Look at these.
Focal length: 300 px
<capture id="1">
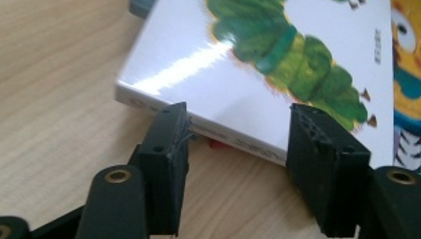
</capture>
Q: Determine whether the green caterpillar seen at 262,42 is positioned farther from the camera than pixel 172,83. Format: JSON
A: {"result": true}
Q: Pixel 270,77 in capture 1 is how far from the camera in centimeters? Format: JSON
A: {"result_cm": 12.1}
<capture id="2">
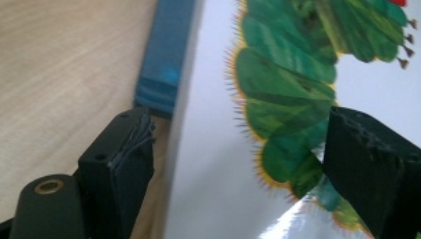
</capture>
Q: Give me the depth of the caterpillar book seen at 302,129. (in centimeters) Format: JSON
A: {"result_cm": 9.5}
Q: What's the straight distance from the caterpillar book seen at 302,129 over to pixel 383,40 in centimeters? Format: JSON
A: {"result_cm": 7.6}
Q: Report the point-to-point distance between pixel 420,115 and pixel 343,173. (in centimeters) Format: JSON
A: {"result_cm": 7.3}
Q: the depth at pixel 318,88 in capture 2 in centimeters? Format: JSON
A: {"result_cm": 10.2}
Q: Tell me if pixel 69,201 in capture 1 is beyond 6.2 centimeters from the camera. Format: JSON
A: {"result": true}
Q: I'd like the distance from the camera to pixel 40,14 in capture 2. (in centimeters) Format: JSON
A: {"result_cm": 12.6}
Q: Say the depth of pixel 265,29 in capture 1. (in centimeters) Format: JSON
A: {"result_cm": 13.3}
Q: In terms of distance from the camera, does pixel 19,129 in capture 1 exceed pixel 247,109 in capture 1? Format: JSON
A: {"result": true}
